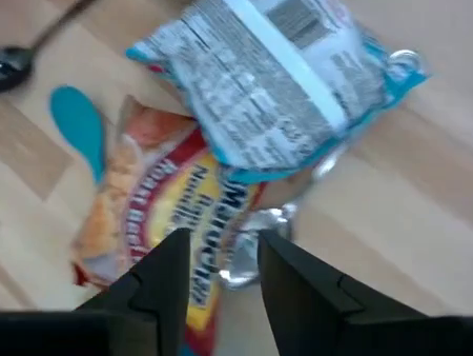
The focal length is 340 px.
To crop this photo so the ramen packet at (166, 191) is cut out but the black spoon at (2, 70) stays in, which side should be trimmed: left or right? Answer: right
Scanning the image column by column from right to left, which do you reach first, the black spoon at (2, 70) or the ramen packet at (166, 191)? Answer: the ramen packet
